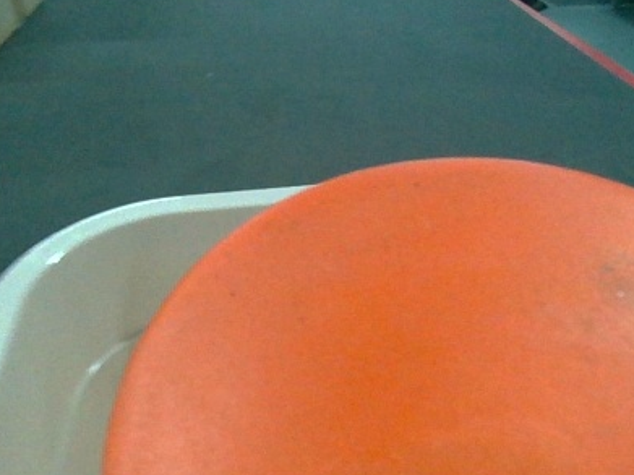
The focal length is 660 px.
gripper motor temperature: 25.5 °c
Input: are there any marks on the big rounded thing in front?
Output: yes, it has a few small dark specks and a smudgy patch near the right edge.
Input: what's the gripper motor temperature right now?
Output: the gripper motor is at 25.5 °c.
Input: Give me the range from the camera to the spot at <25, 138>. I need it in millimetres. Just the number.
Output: 670
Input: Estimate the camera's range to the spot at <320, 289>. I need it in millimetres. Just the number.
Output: 80
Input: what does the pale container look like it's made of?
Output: it looks like smooth, slightly shiny plastic.
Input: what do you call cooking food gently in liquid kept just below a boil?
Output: simmering
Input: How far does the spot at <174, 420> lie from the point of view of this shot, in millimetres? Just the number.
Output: 67
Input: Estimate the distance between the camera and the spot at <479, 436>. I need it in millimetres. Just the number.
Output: 65
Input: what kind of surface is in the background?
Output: a flat, dark grey-green surface
